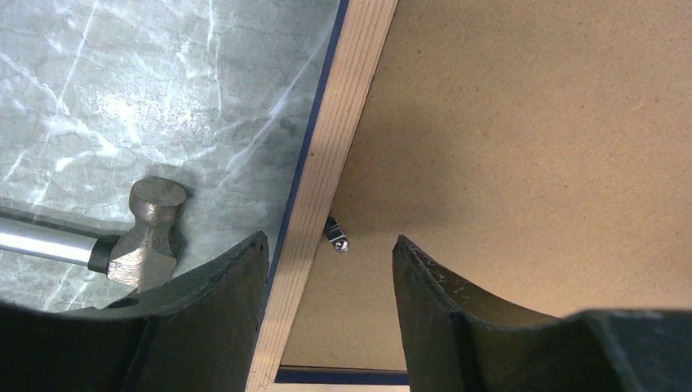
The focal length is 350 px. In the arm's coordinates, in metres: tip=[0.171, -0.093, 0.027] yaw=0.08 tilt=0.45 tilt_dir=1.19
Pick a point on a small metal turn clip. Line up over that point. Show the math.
Small metal turn clip: pixel (336, 237)
Going straight down, the gripper lands at: (326, 225)
Offset right in the picture ~ 0.005 m
Offset up in the picture ~ -0.006 m
Picture right, in the arm's axes = (cos(yaw), sin(yaw)) = (cos(0.08), sin(0.08)) = (0.997, 0.080)
Picture up, in the arm's axes = (-sin(yaw), cos(yaw)) = (-0.080, 0.997)
Move = offset right * picture right + offset up * picture up = 0.005 * (0.997, 0.080) + (-0.006) * (-0.080, 0.997) = (0.005, -0.006) m
Goal = tip + move = (0.171, -0.093) + (0.005, -0.006) = (0.176, -0.099) m
Length of the move = sqrt(0.005**2 + (-0.006)**2) = 0.008 m
Lined up before moving (within 0.02 m)? 0.008 < 0.02, so yes
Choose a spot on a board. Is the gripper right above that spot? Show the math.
Board: pixel (531, 122)
Going straight down, the gripper lands at: (326, 225)
Offset right in the picture ~ 0.090 m
Offset up in the picture ~ 0.044 m
Picture right, in the arm's axes = (cos(yaw), sin(yaw)) = (cos(0.08), sin(0.08)) = (0.997, 0.080)
Picture up, in the arm's axes = (-sin(yaw), cos(yaw)) = (-0.080, 0.997)
Move = offset right * picture right + offset up * picture up = 0.090 * (0.997, 0.080) + 0.044 * (-0.080, 0.997) = (0.086, 0.051) m
Goal = tip + move = (0.171, -0.093) + (0.086, 0.051) = (0.257, -0.042) m
Length of the move = sqrt(0.086**2 + 0.051**2) = 0.100 m
Lined up (within 0.02 m)? 0.100 >= 0.02, so no
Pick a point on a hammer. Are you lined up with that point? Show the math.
Hammer: pixel (150, 233)
Going straight down, the gripper lands at: (326, 225)
Offset right in the picture ~ -0.072 m
Offset up in the picture ~ 0.007 m (as if seen from straight overhead; perspective puts the point's pixel below the landing spot)
Picture right, in the arm's axes = (cos(yaw), sin(yaw)) = (cos(0.08), sin(0.08)) = (0.997, 0.080)
Picture up, in the arm's axes = (-sin(yaw), cos(yaw)) = (-0.080, 0.997)
Move = offset right * picture right + offset up * picture up = -0.072 * (0.997, 0.080) + 0.007 * (-0.080, 0.997) = (-0.072, 0.001) m
Goal = tip + move = (0.171, -0.093) + (-0.072, 0.001) = (0.099, -0.092) m
Length of the move = sqrt((-0.072)**2 + 0.001**2) = 0.072 m
Lined up (within 0.02 m)? 0.072 >= 0.02, so no
